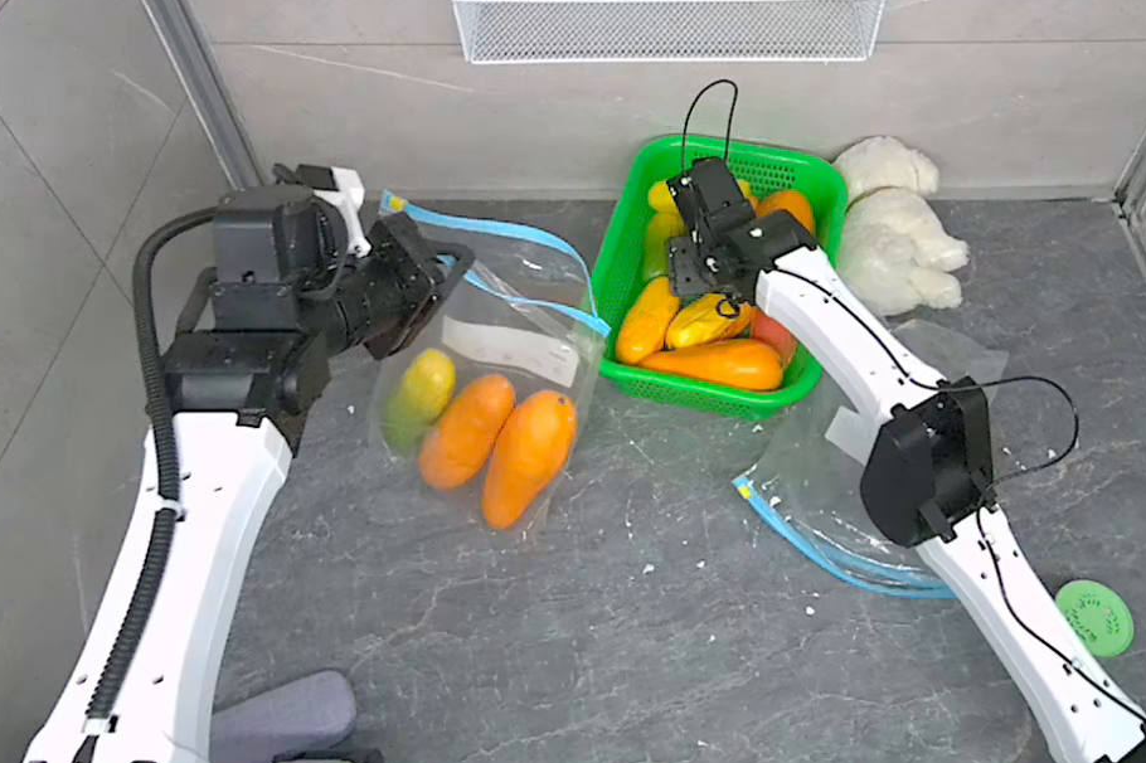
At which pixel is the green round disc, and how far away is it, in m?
(1108, 630), 0.822 m
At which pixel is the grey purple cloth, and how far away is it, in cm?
(315, 712), 79.6 cm
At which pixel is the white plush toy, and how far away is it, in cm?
(903, 256), 102.4 cm
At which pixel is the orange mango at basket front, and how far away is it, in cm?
(756, 367), 96.2 cm
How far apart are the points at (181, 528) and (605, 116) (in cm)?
80.8
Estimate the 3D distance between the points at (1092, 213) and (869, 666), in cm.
70.1
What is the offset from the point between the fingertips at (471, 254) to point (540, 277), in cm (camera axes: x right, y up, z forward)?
4.9, -1.9, 6.3
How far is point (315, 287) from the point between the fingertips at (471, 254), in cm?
17.5
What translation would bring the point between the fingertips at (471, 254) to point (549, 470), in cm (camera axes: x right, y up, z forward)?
4.9, -20.6, 13.9
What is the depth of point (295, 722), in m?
0.79
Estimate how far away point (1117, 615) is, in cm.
83.1
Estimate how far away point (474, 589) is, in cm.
89.6
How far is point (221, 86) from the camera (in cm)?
112.6
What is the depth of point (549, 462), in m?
0.89
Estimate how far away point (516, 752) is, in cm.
80.5
